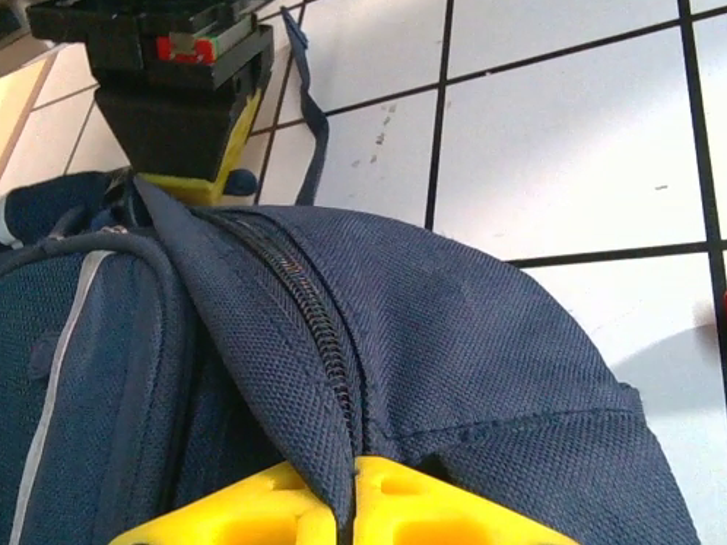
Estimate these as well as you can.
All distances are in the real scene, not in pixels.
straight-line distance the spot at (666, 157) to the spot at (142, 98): 19.7 centimeters
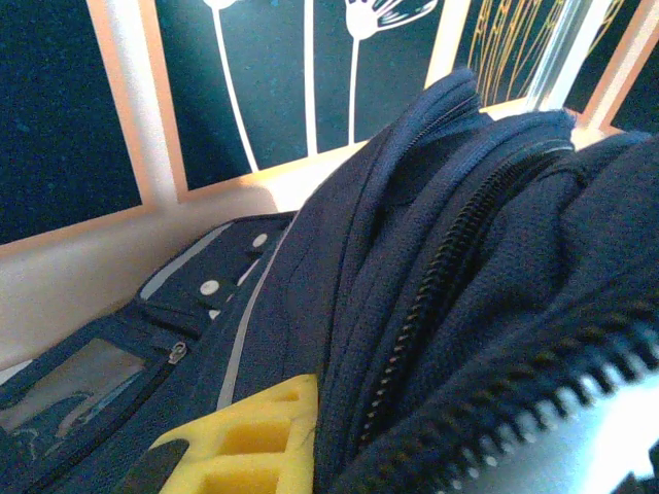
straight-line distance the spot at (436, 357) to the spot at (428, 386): 0.5 centimeters
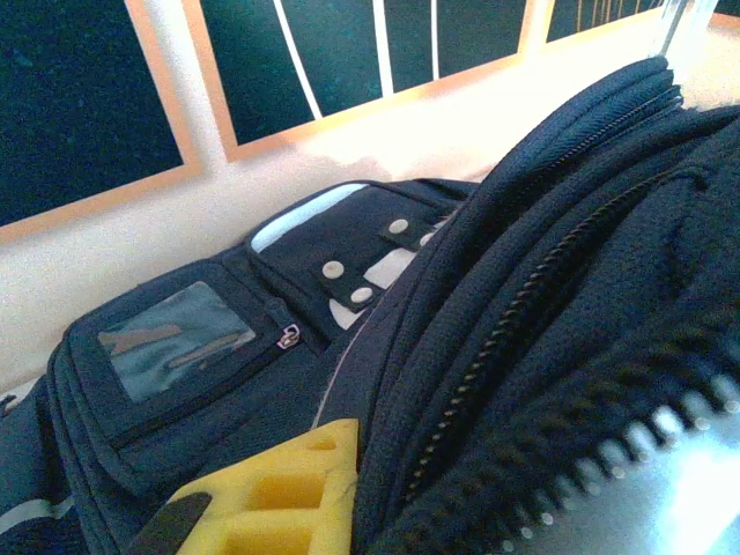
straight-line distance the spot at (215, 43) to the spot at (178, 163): 8.8 centimeters
